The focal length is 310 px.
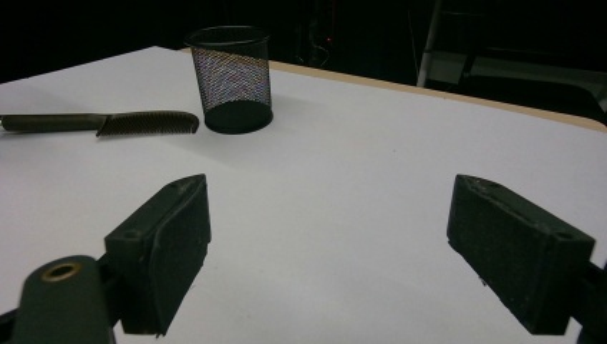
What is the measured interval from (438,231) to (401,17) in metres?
1.698

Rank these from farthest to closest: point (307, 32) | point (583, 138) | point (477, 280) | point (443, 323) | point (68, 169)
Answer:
point (307, 32) > point (583, 138) > point (68, 169) > point (477, 280) > point (443, 323)

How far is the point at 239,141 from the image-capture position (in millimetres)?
338

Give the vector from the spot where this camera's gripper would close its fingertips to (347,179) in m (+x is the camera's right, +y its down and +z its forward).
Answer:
(0.031, 0.001, 0.169)

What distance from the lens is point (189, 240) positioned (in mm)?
81

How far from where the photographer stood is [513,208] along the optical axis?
7.3 centimetres

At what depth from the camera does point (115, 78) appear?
0.504 metres

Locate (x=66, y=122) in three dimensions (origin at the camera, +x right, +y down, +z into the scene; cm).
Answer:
(-26.8, -5.5, 35.0)

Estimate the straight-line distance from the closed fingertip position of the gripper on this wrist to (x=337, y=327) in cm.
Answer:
10.0

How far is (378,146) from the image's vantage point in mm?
327

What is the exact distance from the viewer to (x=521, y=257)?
0.069m

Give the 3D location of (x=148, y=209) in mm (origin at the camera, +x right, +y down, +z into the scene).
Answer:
(-37, 9, 74)

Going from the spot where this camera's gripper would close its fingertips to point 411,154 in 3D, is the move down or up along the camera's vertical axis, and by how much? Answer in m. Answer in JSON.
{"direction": "up", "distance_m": 0.024}

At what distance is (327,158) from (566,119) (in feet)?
1.168

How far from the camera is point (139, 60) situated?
1.902ft

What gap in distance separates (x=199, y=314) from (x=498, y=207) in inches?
6.51

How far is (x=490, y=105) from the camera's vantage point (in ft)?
1.506

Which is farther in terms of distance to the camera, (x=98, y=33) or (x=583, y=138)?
(x=98, y=33)

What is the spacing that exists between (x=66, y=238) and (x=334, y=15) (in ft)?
6.538

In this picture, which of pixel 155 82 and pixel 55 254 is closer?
pixel 55 254

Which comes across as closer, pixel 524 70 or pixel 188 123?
pixel 188 123

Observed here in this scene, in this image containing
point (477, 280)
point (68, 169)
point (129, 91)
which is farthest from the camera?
point (129, 91)

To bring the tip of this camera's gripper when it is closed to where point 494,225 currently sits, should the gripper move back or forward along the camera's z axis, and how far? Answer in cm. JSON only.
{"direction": "back", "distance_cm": 3.5}

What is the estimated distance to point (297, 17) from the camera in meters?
1.682

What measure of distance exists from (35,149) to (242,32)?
0.839 feet

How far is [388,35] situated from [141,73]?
1.524m

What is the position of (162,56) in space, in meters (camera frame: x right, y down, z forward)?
(-0.271, -0.221, 0.597)
